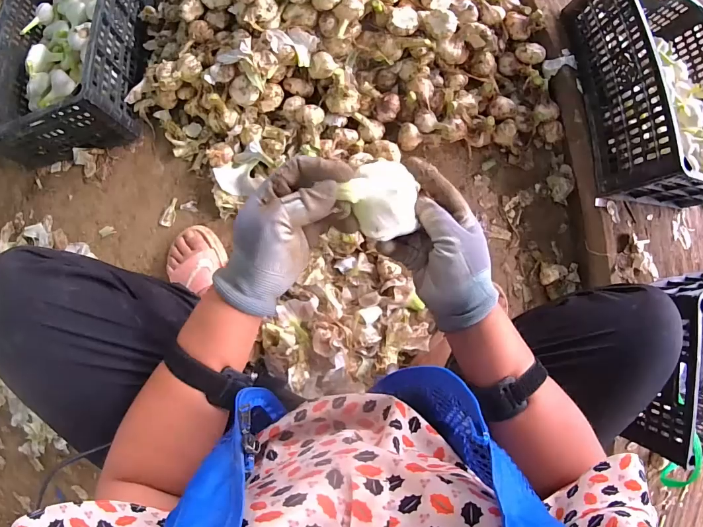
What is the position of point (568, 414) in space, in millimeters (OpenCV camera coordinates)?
(201, 135, 317)

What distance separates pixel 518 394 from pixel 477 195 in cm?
51.3

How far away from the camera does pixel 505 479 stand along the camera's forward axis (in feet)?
0.664

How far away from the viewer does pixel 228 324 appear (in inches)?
12.32

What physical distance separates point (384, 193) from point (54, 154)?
758 mm

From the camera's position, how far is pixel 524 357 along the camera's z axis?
0.339 metres

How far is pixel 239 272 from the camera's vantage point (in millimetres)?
308

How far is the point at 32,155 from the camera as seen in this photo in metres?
0.647

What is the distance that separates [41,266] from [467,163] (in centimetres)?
72.1

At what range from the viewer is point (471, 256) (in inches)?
13.28

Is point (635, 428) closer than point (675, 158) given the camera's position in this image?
No

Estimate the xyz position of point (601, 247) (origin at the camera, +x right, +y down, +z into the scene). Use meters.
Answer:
(0.487, -0.039, 0.688)

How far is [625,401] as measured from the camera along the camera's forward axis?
0.331 meters

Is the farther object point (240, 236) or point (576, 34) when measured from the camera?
point (576, 34)

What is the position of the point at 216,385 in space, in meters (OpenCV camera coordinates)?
(-0.112, 0.100, 0.314)

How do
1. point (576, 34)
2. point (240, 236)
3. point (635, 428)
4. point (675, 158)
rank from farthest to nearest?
point (576, 34) → point (635, 428) → point (675, 158) → point (240, 236)

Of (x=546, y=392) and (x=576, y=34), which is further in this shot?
(x=576, y=34)

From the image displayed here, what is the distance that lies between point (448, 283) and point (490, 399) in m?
0.111

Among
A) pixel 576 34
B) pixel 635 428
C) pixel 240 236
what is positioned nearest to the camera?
pixel 240 236

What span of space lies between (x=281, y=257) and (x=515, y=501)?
0.239 meters

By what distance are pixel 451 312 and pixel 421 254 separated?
66mm

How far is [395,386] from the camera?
1.125 feet

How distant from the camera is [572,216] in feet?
2.649
